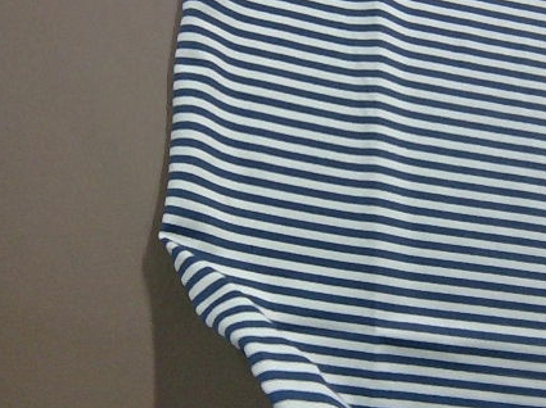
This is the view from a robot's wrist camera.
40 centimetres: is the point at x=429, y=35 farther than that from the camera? No
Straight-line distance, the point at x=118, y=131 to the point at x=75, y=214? 3.4 centimetres
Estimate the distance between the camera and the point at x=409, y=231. 22.9 centimetres
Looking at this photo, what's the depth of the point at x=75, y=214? 21.1 centimetres
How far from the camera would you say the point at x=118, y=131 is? 21.8 centimetres
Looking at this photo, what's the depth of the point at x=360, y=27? 24.4 centimetres
